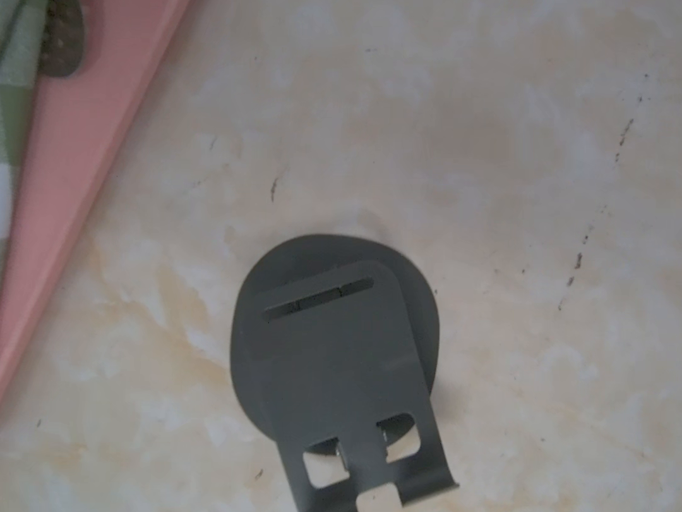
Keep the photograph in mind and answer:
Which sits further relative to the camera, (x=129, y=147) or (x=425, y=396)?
(x=129, y=147)

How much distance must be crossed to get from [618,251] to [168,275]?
178mm

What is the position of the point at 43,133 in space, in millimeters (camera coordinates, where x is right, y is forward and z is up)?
(-108, 170, 40)

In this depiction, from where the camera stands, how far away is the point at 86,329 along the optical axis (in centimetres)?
16.5

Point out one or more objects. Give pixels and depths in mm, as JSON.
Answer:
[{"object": "pink plastic tray", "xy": [113, 132], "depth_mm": 160}]

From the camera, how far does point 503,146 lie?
6.68 inches

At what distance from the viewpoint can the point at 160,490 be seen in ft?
0.525

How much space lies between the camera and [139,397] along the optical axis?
0.534 ft

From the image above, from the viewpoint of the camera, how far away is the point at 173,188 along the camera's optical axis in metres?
0.168

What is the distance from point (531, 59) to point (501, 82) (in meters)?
0.014

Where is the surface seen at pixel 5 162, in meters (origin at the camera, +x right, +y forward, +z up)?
(-0.118, 0.163, 0.029)

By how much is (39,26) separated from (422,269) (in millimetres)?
157

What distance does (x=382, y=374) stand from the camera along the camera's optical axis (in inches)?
5.77

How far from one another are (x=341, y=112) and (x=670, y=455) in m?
0.187

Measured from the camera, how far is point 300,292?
0.151 m

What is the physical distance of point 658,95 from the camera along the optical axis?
17.1 cm
